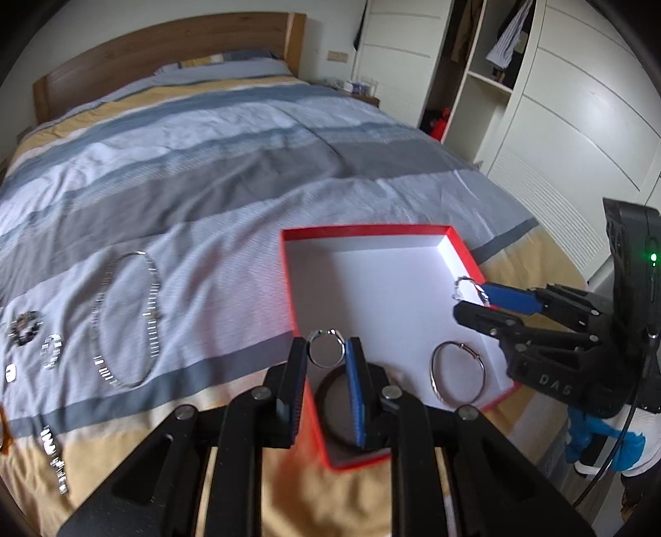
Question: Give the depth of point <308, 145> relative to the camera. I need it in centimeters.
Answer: Approx. 43.0 cm

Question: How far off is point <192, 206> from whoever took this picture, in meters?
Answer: Approx. 0.292 m

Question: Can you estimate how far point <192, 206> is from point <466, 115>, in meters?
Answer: Approx. 1.602 m

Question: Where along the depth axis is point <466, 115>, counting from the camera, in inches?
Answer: Approx. 44.7 in

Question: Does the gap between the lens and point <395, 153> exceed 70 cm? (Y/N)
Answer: N

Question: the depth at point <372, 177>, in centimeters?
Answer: Approx. 38.7 cm

